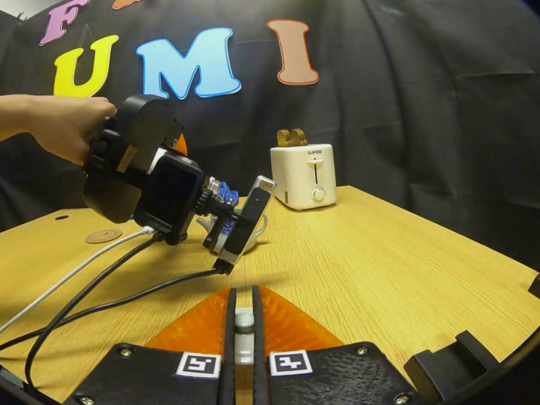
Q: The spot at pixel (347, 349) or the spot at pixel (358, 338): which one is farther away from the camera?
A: The spot at pixel (358, 338) sits farther back.
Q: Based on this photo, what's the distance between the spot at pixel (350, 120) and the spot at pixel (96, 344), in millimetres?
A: roughly 900 mm
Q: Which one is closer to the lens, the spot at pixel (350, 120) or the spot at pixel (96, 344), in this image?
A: That's the spot at pixel (96, 344).
